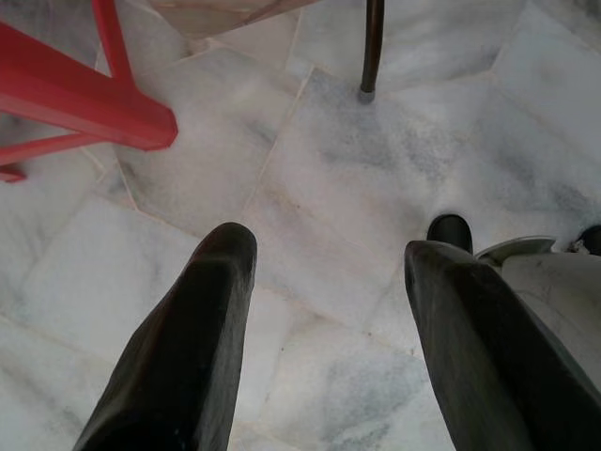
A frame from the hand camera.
<question>I need to know if the spot at (402, 133) is closer than 1000 mm to the camera. Answer yes or no.</question>
<answer>Yes</answer>
<question>How far away does the spot at (285, 190) sit from the point where this was shot (mm)? A rough figure will do.</question>
<answer>639 mm</answer>
<question>What's the distance to the white marble floor at (394, 160) from the camera position (mm)? A rough figure will do.</question>
<answer>617 mm</answer>
<question>Between the spot at (282, 266) and the white marble floor at (394, 160), what's the distance (mm)? A rough figure will do.</question>
<answer>256 mm</answer>
<question>Could you estimate how far the red plastic stool at (84, 102) is from the camera (mm)? A rough figure will do.</question>
<answer>443 mm</answer>
